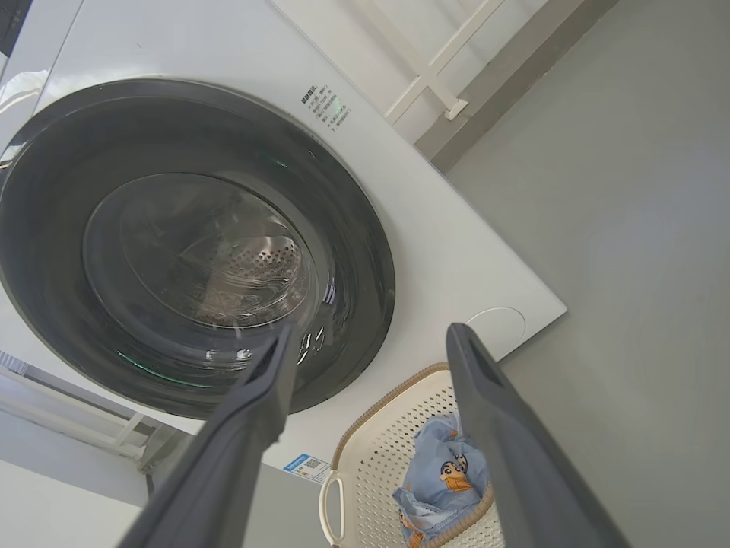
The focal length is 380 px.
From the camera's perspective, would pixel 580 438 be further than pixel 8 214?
Yes

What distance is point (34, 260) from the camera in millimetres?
417

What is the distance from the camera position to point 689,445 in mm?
382

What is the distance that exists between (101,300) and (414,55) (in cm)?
101.6

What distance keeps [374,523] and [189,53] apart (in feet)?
2.064

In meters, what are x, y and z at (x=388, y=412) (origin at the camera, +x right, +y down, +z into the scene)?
(0.036, 0.218, 0.595)

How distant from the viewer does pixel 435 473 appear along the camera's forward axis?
47.3 centimetres

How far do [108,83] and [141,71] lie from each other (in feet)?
0.104

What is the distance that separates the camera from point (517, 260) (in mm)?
504

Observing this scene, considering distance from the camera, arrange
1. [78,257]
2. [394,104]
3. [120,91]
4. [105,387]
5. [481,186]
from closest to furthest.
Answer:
1. [120,91]
2. [78,257]
3. [105,387]
4. [481,186]
5. [394,104]

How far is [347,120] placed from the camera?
1.260 ft

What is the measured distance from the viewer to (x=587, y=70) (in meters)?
0.916

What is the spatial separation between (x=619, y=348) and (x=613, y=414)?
88mm

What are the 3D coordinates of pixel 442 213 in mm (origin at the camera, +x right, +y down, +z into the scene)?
(91, -71, 451)

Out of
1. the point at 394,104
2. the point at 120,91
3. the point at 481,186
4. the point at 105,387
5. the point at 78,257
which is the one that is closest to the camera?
the point at 120,91

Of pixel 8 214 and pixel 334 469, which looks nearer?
pixel 8 214

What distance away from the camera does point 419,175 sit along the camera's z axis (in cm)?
42.3

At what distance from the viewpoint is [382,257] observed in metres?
0.424

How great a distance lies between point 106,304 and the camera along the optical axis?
484 millimetres

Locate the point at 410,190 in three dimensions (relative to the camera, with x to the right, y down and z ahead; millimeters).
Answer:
(50, -94, 431)

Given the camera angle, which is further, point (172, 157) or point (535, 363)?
point (535, 363)

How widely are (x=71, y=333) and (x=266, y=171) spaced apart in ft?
1.126

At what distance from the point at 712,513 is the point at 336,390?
422mm
